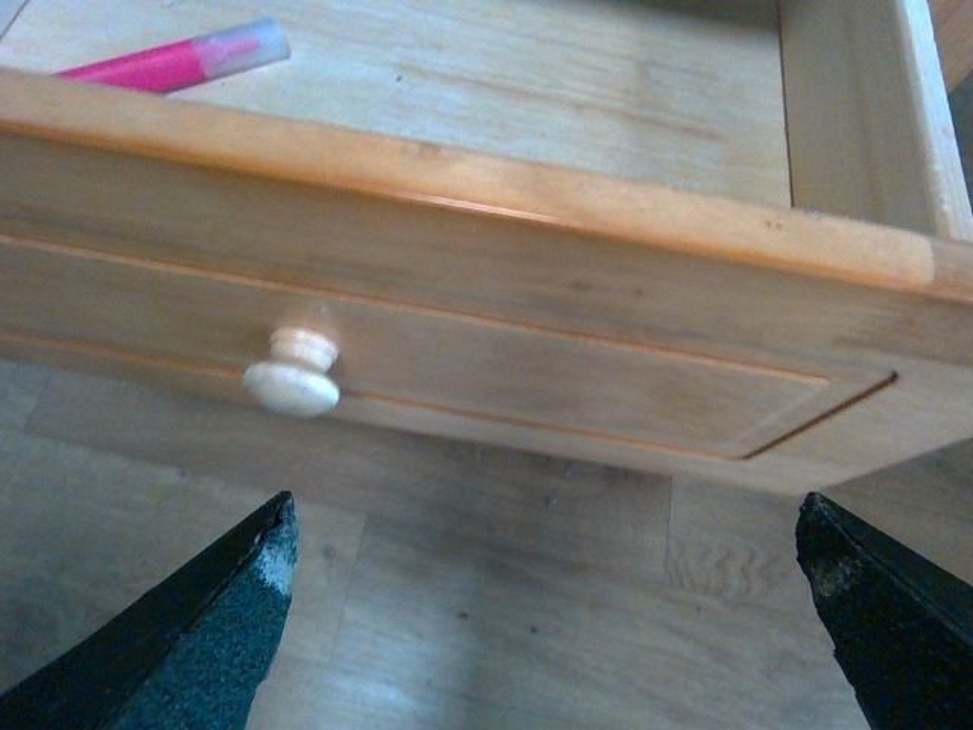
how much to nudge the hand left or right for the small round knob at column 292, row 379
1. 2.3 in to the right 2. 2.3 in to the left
2
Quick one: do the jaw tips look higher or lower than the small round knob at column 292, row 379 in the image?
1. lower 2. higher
1
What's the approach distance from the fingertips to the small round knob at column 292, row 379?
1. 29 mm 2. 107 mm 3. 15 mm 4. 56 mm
4
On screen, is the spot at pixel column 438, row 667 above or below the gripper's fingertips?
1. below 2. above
1
